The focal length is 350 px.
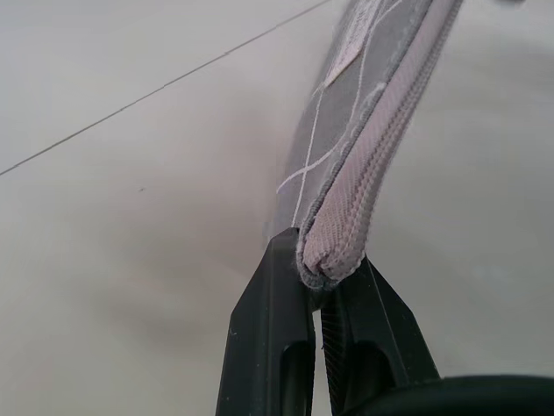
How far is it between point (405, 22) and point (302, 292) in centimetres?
5.9

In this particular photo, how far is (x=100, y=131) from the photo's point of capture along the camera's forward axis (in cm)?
23.7

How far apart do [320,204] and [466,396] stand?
1.55 inches

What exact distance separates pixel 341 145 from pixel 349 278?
0.027m

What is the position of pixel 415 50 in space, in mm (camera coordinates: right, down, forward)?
(27, -31, 67)

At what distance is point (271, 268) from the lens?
69mm

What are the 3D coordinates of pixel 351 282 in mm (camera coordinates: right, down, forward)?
(14, 14, 67)

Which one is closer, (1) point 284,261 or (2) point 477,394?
(2) point 477,394

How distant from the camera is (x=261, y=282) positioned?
0.223 feet

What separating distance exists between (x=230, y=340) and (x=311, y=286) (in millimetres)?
18

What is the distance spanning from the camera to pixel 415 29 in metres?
0.068

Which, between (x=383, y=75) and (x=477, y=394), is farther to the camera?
(x=383, y=75)

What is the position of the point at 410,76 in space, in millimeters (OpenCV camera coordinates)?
(26, -25, 66)

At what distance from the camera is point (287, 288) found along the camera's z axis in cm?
6.5

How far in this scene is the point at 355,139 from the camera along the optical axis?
68mm

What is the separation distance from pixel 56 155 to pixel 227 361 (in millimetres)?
225

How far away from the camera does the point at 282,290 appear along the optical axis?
0.064 meters

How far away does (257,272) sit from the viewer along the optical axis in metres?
0.071

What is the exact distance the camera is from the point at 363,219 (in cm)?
6.3
